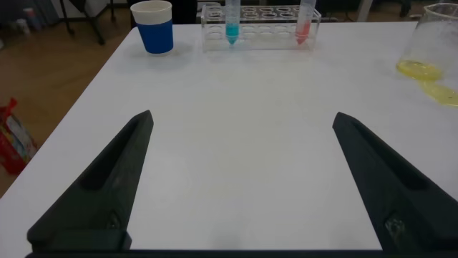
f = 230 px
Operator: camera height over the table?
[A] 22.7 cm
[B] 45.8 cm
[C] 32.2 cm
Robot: [A]
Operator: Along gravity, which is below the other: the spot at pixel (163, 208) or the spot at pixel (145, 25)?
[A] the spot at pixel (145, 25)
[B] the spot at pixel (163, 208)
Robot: [B]
